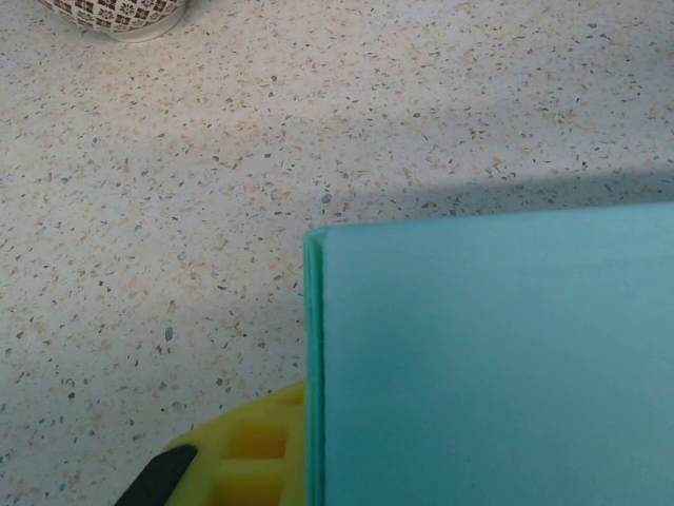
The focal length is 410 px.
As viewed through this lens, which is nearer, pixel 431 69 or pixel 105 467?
pixel 105 467

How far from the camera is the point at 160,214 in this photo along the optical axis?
18.7 cm

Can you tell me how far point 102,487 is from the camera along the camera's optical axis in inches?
5.44

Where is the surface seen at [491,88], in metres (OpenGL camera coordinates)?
(0.076, 0.081, -0.201)

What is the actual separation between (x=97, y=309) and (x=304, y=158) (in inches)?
4.35

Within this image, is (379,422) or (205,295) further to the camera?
(205,295)

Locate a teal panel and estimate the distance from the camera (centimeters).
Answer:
[495,358], 5.1 centimeters

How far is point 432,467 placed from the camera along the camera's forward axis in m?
0.047

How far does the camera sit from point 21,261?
7.20 inches

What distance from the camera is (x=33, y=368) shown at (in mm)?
160

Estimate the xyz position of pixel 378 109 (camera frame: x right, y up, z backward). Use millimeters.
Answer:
(21, 71, -202)

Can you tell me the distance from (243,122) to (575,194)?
0.157 m

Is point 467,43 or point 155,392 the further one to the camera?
point 467,43

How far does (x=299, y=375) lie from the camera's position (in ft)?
0.487

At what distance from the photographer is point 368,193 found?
181 millimetres

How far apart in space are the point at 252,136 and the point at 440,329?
0.173m

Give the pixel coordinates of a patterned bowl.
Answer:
(116,13)

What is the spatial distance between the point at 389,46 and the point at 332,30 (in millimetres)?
36

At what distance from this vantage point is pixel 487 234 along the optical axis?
5.7cm
